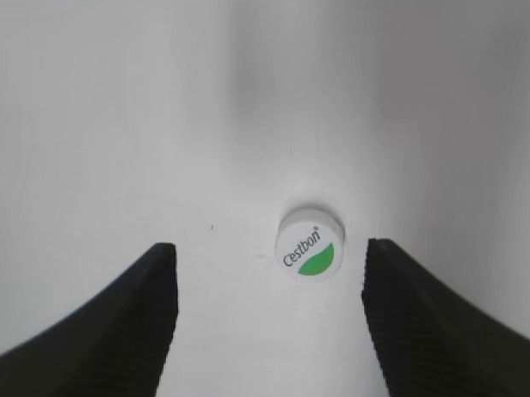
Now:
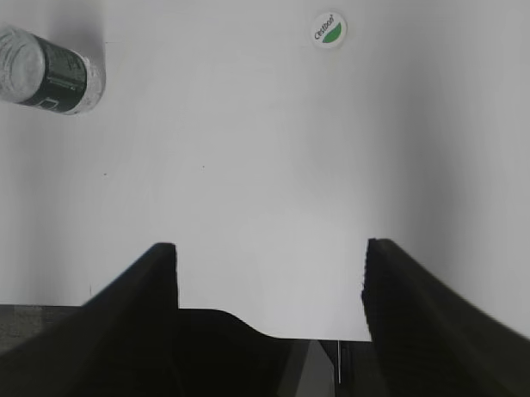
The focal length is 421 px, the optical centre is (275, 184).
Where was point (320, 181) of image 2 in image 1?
out of view
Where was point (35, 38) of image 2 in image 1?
out of view
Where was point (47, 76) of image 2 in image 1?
out of view
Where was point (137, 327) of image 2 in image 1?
on the gripper
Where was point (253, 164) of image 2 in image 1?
out of view
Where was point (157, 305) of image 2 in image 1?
on the gripper
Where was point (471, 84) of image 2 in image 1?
out of view
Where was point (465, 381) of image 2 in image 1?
on the gripper
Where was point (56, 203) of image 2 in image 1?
out of view
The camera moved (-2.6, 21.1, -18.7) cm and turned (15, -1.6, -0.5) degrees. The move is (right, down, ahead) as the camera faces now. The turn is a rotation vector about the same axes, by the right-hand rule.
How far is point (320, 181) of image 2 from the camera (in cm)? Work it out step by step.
Same point in image 1: out of view, so can't triangulate
Depth ≈ 37.9 cm
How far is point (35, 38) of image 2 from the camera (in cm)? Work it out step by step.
Same point in image 1: out of view, so can't triangulate
Depth ≈ 32.9 cm
